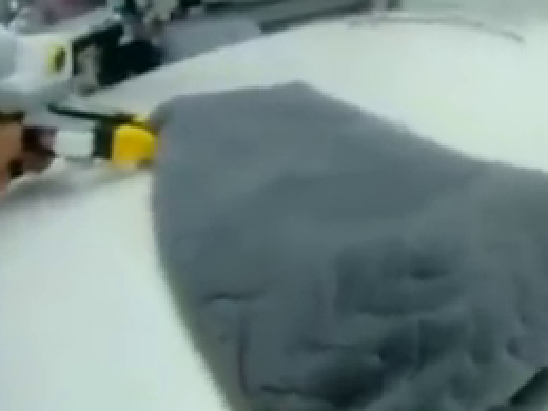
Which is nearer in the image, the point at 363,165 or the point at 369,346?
the point at 369,346

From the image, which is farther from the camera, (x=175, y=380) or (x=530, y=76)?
(x=530, y=76)

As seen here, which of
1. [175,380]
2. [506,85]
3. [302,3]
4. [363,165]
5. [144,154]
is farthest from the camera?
[302,3]

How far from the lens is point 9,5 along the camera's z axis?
4074mm

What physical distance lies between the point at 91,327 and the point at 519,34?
0.873m

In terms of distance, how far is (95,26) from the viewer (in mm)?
730

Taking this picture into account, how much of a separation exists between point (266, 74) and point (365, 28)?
1.362ft

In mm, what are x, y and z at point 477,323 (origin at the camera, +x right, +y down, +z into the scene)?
(60, 34, 120)

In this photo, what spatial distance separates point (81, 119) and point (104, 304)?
19.8 cm

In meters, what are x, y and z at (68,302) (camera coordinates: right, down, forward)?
(-0.118, 0.052, 0.232)

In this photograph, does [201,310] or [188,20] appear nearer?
[201,310]

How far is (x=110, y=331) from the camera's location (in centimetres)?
20.4

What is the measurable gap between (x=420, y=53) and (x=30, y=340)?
62.1cm

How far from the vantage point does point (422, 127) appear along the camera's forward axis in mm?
360

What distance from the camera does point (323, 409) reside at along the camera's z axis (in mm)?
119

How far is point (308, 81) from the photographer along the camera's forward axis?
0.554 m

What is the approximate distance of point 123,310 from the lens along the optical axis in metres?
0.216

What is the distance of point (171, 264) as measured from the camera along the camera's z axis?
228mm

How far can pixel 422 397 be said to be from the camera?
10.8cm

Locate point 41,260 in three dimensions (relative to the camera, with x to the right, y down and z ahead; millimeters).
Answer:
(-163, 34, 281)

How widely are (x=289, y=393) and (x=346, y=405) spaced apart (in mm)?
19

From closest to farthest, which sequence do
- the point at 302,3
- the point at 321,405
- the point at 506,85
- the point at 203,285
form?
the point at 321,405 < the point at 203,285 < the point at 506,85 < the point at 302,3

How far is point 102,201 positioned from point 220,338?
21.5 centimetres
